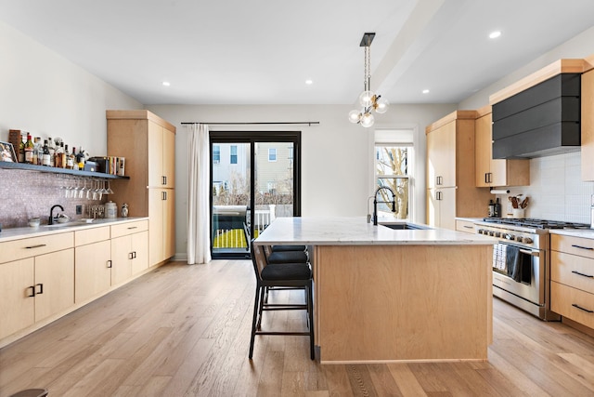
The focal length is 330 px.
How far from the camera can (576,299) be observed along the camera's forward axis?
272cm

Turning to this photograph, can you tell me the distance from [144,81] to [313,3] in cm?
287

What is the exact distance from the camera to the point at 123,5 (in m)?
2.76

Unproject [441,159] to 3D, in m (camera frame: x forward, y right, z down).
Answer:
(4.96, 2.18, -0.59)

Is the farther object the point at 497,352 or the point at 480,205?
the point at 480,205

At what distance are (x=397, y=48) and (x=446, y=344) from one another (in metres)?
2.74

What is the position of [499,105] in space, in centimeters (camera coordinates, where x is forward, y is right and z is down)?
(378, 233, -107)

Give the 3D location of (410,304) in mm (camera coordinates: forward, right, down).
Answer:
(2205, 763, 710)

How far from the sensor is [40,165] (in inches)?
122

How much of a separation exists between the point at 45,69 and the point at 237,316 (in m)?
3.32

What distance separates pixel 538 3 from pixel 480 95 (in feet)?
7.67

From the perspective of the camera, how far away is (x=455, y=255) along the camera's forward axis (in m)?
2.20

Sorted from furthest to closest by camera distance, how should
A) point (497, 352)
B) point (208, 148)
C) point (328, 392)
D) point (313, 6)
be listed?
point (208, 148) > point (313, 6) > point (497, 352) > point (328, 392)

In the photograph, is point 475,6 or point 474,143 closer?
point 475,6

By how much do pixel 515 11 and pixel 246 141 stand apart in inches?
162

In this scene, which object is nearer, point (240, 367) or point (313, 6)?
point (240, 367)

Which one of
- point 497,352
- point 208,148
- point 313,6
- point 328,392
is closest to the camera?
point 328,392

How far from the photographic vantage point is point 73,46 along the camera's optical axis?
3.50m

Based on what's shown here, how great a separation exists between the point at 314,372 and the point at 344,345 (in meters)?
0.27

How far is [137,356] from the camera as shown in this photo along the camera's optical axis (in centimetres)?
232

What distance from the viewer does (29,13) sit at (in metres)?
2.88

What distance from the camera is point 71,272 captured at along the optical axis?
309 cm

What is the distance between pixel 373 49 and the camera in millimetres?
3633
